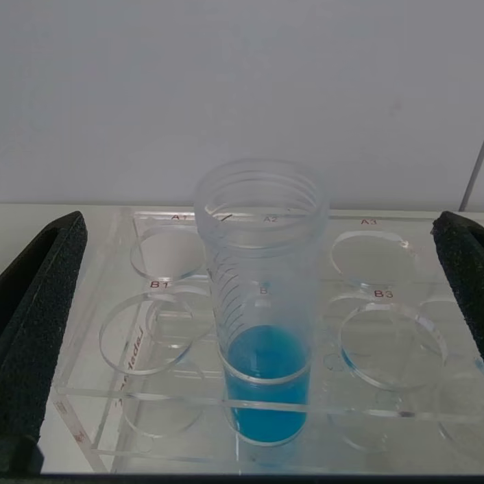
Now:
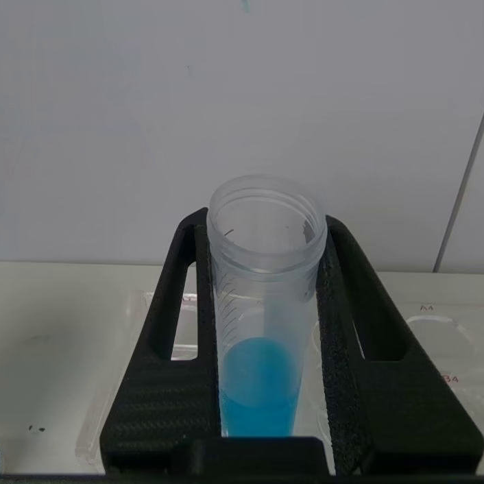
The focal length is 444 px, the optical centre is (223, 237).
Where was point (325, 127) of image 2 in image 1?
[345, 34]
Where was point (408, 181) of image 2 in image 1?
[438, 104]
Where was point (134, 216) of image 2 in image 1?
[126, 149]
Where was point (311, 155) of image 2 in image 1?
[328, 72]
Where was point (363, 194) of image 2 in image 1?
[386, 120]
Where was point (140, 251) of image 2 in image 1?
[134, 190]
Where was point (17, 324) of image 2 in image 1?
out of view
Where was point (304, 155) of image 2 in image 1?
[320, 71]
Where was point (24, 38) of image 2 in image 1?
out of view
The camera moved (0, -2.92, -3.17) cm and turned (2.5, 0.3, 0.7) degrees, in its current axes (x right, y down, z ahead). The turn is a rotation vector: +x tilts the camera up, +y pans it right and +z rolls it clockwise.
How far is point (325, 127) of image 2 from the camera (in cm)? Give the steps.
In image 1: (345, 34)
Lens distortion: small
With the camera's turn undone = (345, 34) rotated by (-2.5, -0.3, -0.7) degrees = (338, 56)
Shift in y = 56 - 127 = -71 px
Pixels from centre = 56 - 237 = -181 px
Depth = (focal length * move down - pixels from centre * move ahead) / shift = (444 * (-2.92) - (-181) * (-3.17)) / (-71) = (-1296.48 - 573.77) / (-71) = -1870.25 / (-71) = 26.3 cm
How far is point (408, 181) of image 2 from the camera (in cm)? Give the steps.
In image 1: (438, 104)
Lens distortion: small
With the camera's turn undone = (438, 104) rotated by (-2.5, -0.3, -0.7) degrees = (431, 123)
Shift in y = 123 - 181 = -58 px
Pixels from centre = 123 - 237 = -114 px
Depth = (focal length * move down - pixels from centre * move ahead) / shift = (444 * (-2.92) - (-114) * (-3.17)) / (-58) = (-1296.48 - 361.38) / (-58) = -1657.86 / (-58) = 28.6 cm
